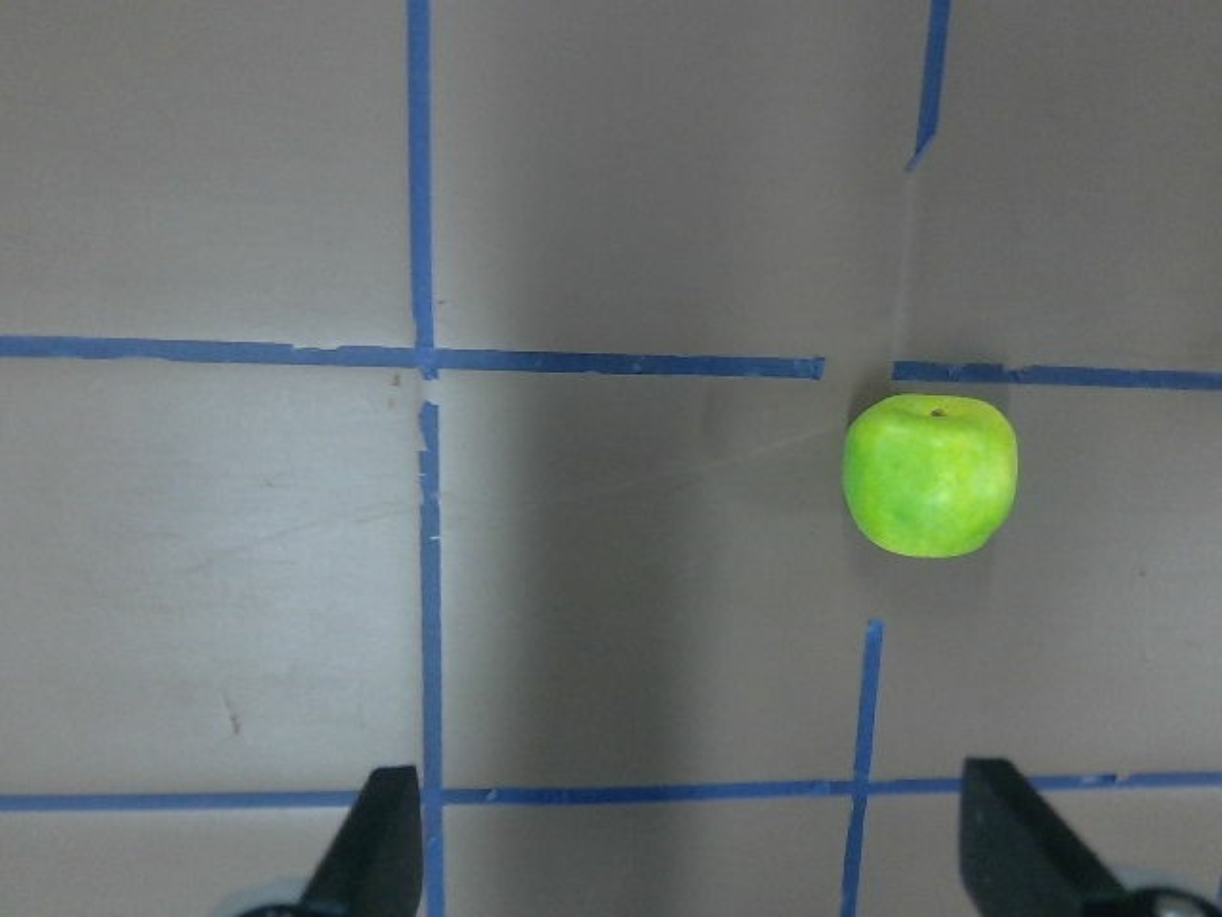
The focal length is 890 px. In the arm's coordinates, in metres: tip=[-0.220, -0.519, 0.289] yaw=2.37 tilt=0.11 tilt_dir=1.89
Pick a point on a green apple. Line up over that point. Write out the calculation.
Green apple: pixel (930, 459)
Spot straight below the gripper: (586, 480)
Error right in the image ≈ 0.149 m
Error up in the image ≈ 0.018 m
Image right, in the arm's axes = (cos(yaw), sin(yaw)) = (cos(2.37), sin(2.37)) = (-0.717, 0.697)
Image up, in the arm's axes = (-sin(yaw), cos(yaw)) = (-0.697, -0.717)
Move = error right * image right + error up * image up = 0.149 * (-0.717, 0.697) + 0.018 * (-0.697, -0.717) = (-0.119, 0.091) m
Target = tip + move = (-0.220, -0.519) + (-0.119, 0.091) = (-0.339, -0.428) m
Length of the move = sqrt((-0.119)^2 + 0.091^2) = 0.150 m
Lined up to begin with (within 0.02 m)? 0.150 >= 0.02, so no
